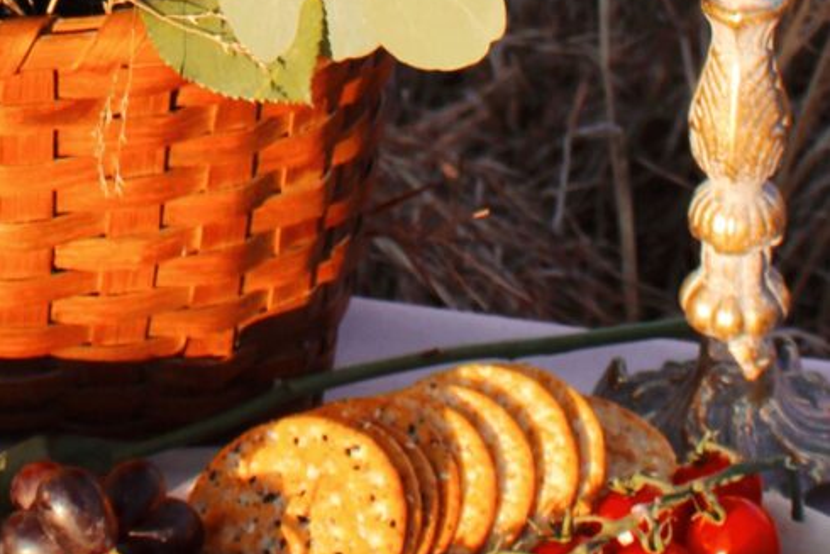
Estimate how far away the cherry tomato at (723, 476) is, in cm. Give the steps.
Opposite edges: (673, 479), (761, 488)
Physical size ≈ 2.5 cm
Size in the image = √((761 - 673)² + (488 - 479)²) = 88 px
Focal length ≈ 4690 px
Depth = focal length × physical size / size in the image = 4690 × 2.5 / 88 = 133.2 cm
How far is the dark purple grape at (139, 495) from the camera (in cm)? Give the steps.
Opposite edges: (127, 459), (127, 533)
Physical size ≈ 2.0 cm
Size in the image = 533 - 459 = 74 px
Depth = focal length × physical size / size in the image = 4690 × 2.0 / 74 = 126.8 cm
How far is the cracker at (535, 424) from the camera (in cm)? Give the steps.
Opposite edges: (478, 363), (561, 517)
Physical size ≈ 5.0 cm
Size in the image = √((561 - 478)² + (517 - 363)²) = 175 px
Depth = focal length × physical size / size in the image = 4690 × 5.0 / 175 = 134.0 cm
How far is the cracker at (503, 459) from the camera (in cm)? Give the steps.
Opposite edges: (456, 370), (517, 537)
Physical size ≈ 5.0 cm
Size in the image = √((517 - 456)² + (537 - 370)²) = 178 px
Depth = focal length × physical size / size in the image = 4690 × 5.0 / 178 = 131.7 cm
